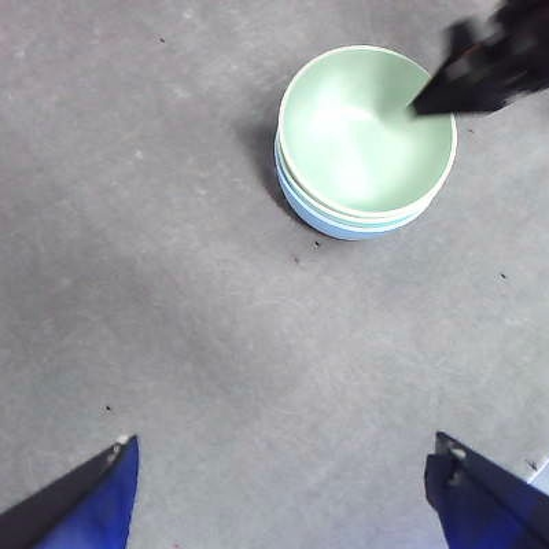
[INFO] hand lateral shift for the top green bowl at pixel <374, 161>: 7.6 centimetres right
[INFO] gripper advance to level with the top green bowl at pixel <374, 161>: 43.5 centimetres
